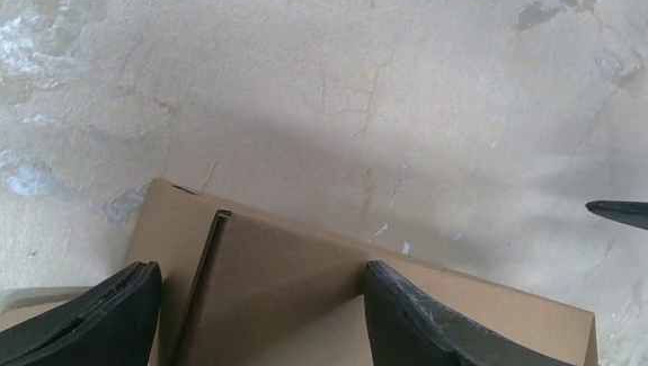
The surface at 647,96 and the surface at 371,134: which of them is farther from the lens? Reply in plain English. The surface at 647,96 is the more distant one.
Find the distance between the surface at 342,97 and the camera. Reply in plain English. It's roughly 24.0 cm from the lens.
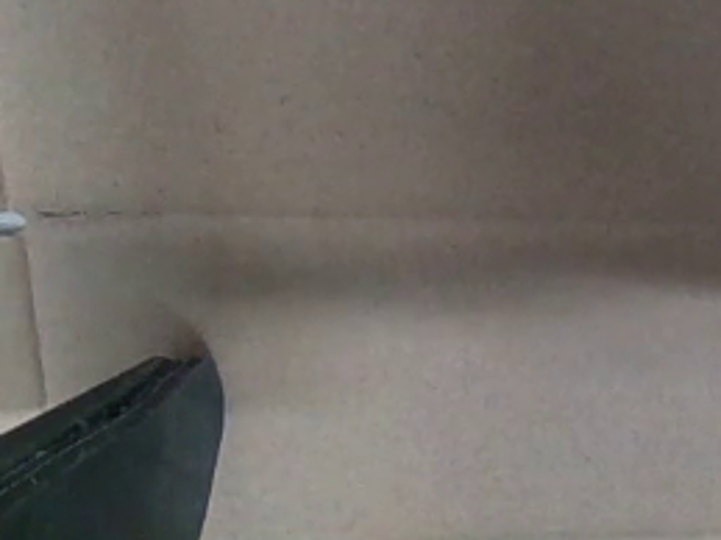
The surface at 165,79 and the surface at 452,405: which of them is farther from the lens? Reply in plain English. The surface at 452,405 is the more distant one.
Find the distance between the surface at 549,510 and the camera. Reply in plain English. It's roughly 17.1 cm from the lens.
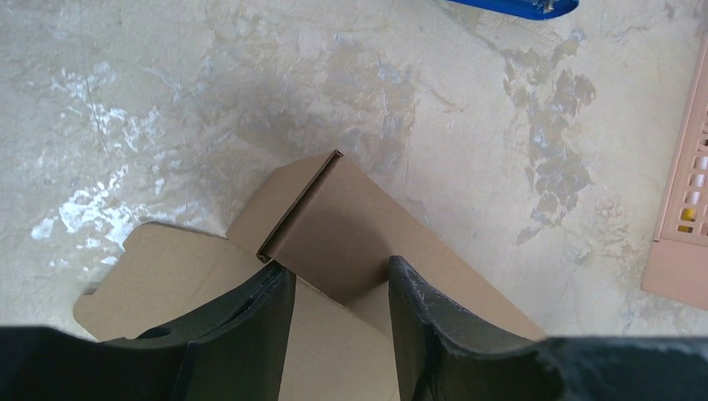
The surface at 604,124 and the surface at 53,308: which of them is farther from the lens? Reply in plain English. The surface at 604,124 is the more distant one.
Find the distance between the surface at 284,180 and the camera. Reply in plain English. It's roughly 17.9 cm from the lens.
